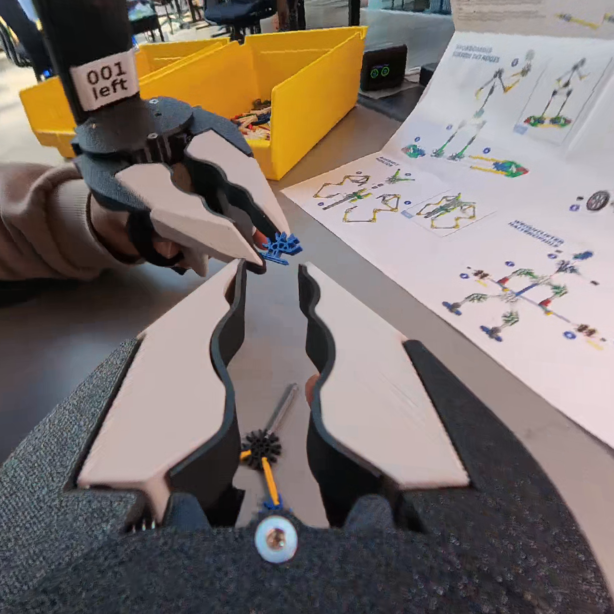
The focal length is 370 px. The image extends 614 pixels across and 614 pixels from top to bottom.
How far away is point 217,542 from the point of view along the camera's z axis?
0.051 metres

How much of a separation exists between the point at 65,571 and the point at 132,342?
0.175ft

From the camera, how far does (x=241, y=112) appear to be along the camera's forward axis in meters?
0.630

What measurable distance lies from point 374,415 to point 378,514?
2.0cm

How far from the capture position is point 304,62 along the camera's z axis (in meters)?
0.592

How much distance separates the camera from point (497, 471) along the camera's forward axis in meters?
0.068

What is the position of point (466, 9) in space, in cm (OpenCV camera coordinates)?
(16.2, -30.8, 39.4)

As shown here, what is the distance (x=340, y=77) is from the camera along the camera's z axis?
1.646 feet

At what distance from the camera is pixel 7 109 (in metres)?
3.465

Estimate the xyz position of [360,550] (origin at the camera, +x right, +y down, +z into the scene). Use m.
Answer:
(0.007, 0.034, 0.052)

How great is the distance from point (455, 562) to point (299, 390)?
0.187 meters

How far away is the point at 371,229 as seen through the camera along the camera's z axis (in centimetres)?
35.3

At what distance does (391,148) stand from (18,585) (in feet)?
1.637

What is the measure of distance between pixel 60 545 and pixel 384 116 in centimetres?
61.9

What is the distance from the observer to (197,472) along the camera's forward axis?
6.6 centimetres

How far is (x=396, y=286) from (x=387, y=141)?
284 millimetres

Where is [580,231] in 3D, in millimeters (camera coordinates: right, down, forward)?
(220, -61, 319)

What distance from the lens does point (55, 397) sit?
9.66 inches
